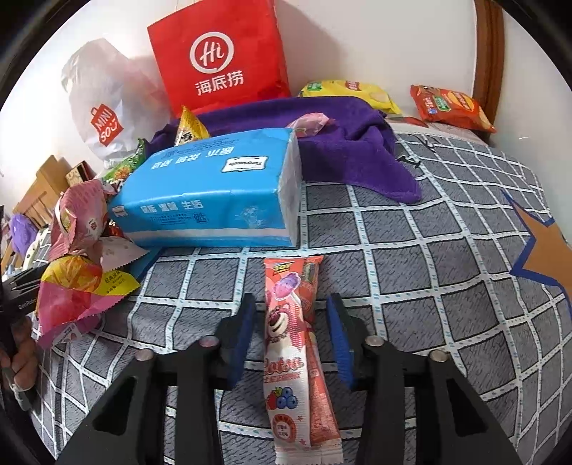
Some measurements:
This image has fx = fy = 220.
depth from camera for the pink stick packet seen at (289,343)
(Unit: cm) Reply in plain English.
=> The distance from the camera to the pink stick packet seen at (289,343) is 9.4 centimeters.
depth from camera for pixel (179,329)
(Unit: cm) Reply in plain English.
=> The distance from the camera to pixel (179,329) is 12.1 centimeters.
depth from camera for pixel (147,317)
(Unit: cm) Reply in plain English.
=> The distance from the camera to pixel (147,317) is 12.8 centimeters.
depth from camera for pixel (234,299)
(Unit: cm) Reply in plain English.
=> The distance from the camera to pixel (234,299) is 13.3 centimeters.
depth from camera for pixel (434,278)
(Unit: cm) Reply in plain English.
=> The distance from the camera to pixel (434,278) is 12.0 centimeters.
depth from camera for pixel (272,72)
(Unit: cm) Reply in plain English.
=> The distance from the camera to pixel (272,72) is 28.2 centimeters.
